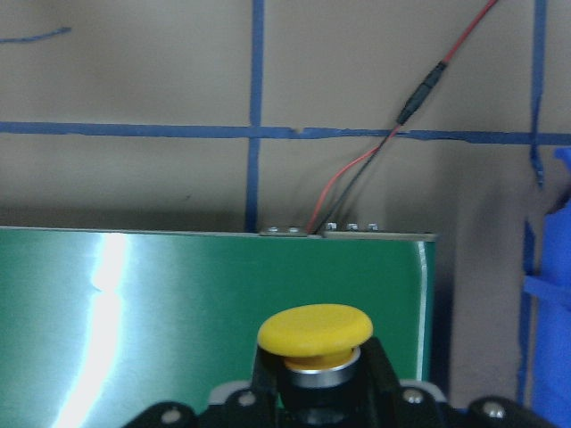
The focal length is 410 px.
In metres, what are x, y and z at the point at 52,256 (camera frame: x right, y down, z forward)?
(-0.167, 0.030, 0.295)

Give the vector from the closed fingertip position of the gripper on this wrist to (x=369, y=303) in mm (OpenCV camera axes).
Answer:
(46, 5, 128)

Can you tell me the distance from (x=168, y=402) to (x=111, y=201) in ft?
0.929

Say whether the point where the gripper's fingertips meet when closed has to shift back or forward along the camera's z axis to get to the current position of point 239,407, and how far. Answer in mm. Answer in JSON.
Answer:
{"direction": "back", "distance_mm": 50}

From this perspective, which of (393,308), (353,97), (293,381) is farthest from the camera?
(353,97)

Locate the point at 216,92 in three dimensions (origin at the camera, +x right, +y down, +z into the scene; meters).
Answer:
(-0.061, -0.104, 0.355)

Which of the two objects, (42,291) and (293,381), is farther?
(42,291)

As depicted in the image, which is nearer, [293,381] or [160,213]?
[293,381]

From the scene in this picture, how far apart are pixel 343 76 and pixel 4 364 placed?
0.342 meters

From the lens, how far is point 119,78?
357 millimetres

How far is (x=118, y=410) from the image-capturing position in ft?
0.973

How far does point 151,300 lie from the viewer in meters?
0.294

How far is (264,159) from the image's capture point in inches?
14.01

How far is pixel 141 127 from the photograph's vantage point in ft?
1.176

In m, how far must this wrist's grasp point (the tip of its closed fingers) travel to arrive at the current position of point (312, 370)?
0.027

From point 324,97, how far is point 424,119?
0.086 m

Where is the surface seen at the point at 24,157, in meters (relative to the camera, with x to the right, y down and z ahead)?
(-0.231, -0.050, 0.363)

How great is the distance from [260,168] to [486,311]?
0.229 meters

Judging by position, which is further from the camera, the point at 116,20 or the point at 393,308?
the point at 116,20

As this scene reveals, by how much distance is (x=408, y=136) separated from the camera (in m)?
0.349

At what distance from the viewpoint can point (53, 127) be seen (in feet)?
1.185

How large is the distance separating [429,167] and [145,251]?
23.7 centimetres

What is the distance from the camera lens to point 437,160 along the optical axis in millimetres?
351

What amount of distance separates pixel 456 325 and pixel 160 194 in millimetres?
279

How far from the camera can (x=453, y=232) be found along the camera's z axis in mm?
352

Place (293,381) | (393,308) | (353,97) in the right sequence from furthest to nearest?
(353,97), (393,308), (293,381)

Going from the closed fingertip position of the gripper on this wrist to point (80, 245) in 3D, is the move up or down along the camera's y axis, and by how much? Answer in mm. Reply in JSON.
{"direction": "up", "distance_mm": 35}
